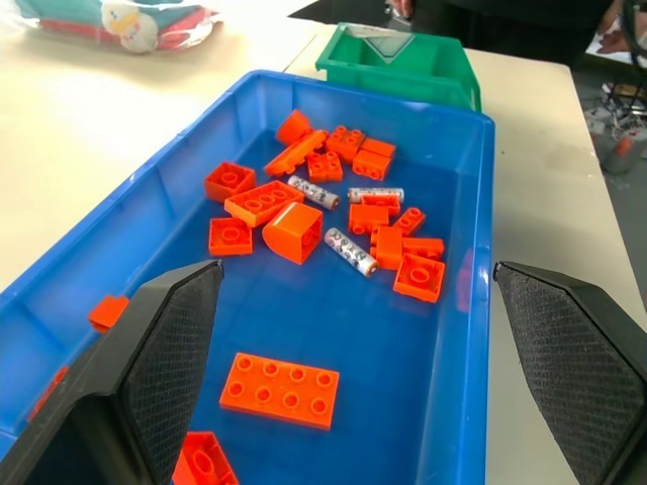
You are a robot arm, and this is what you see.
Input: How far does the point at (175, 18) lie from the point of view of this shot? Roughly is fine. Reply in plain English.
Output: Its depth is about 50 centimetres.
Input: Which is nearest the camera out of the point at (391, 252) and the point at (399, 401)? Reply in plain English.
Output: The point at (399, 401) is in front.
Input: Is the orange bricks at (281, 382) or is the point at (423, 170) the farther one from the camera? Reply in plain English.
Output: The point at (423, 170) is further.
